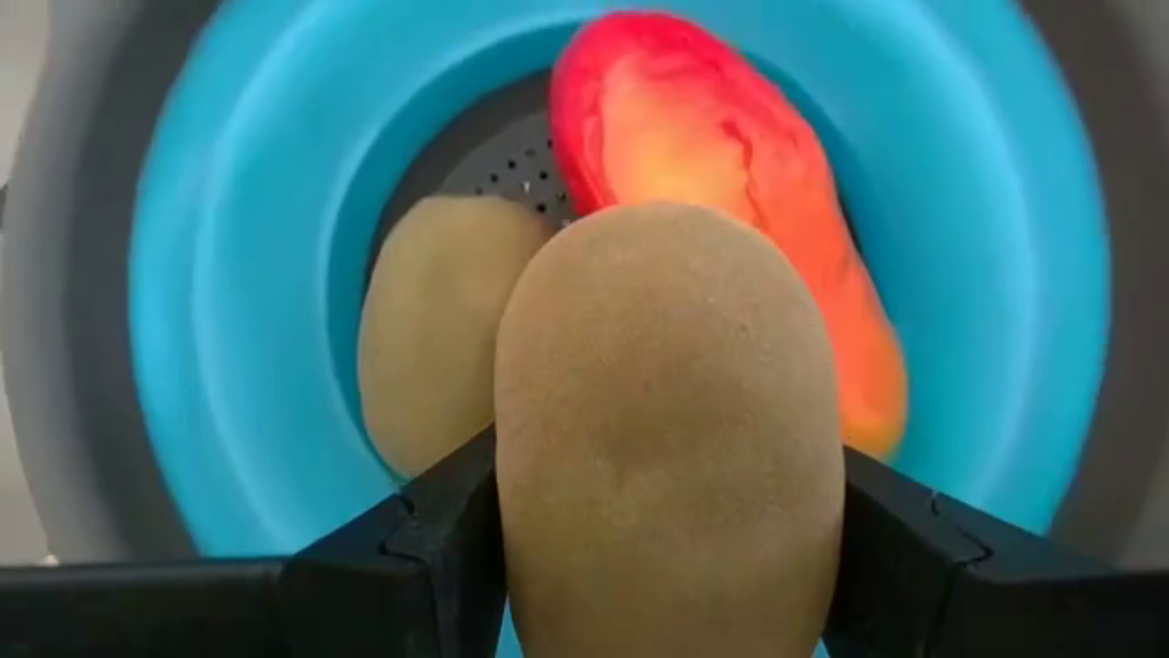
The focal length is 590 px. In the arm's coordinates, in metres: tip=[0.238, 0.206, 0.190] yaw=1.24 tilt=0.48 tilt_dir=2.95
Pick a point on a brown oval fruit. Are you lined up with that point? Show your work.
Brown oval fruit: at (667, 403)
Going straight down, the gripper lands at: (644, 438)
Error right in the image ≈ 0.002 m
Error up in the image ≈ 0.006 m
Image right, in the arm's axes = (cos(yaw), sin(yaw)) = (cos(1.24), sin(1.24)) = (0.325, 0.946)
Image up, in the arm's axes = (-sin(yaw), cos(yaw)) = (-0.946, 0.325)
Move = error right · image right + error up · image up = 0.002 · (0.325, 0.946) + 0.006 · (-0.946, 0.325) = (-0.005, 0.004) m
Target = tip + move = (0.238, 0.206) + (-0.005, 0.004) = (0.233, 0.210) m
Distance to move = √((-0.005)² + 0.004²) = 0.006 m
Lined up (within 0.02 m)? 0.006 < 0.02, so yes
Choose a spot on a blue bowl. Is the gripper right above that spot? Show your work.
Blue bowl: at (218, 313)
Going straight down, the gripper lands at: (644, 438)
Error right in the image ≈ -0.091 m
Error up in the image ≈ 0.027 m
Image right, in the arm's axes = (cos(yaw), sin(yaw)) = (cos(1.24), sin(1.24)) = (0.325, 0.946)
Image up, in the arm's axes = (-sin(yaw), cos(yaw)) = (-0.946, 0.325)
Move = error right · image right + error up · image up = -0.091 · (0.325, 0.946) + 0.027 · (-0.946, 0.325) = (-0.055, -0.077) m
Target = tip + move = (0.238, 0.206) + (-0.055, -0.077) = (0.183, 0.129) m
Distance to move = √((-0.055)² + (-0.077)²) = 0.095 m
Lined up (within 0.02 m)? 0.095 ≥ 0.02, so no
